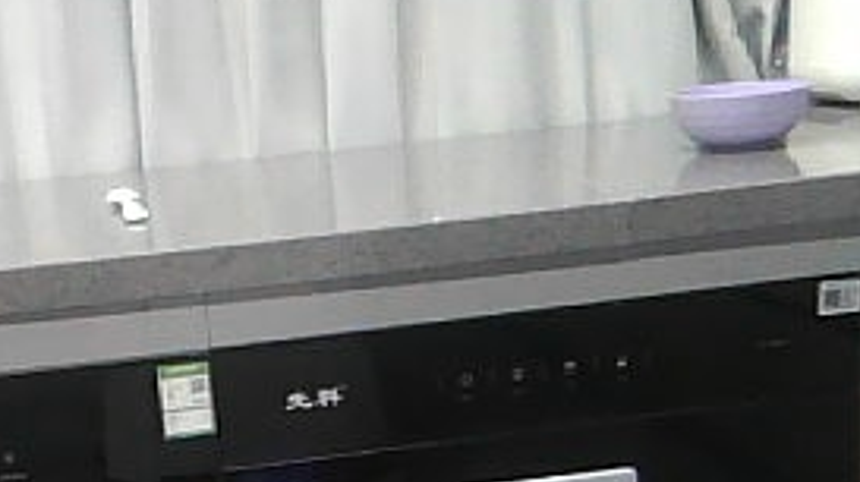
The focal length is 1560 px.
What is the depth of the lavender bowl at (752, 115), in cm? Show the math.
Real span ≈ 12.0 cm
Edges: (679, 120), (807, 112)
Span in pixels = √((807 − 679)² + (120 − 112)²) = 128 px
Depth = focal length × real span ÷ span in pixels = 1560 × 12.0 ÷ 128 = 146.2 cm
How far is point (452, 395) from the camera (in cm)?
137.2
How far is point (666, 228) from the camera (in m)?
1.339
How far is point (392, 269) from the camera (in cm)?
132.2
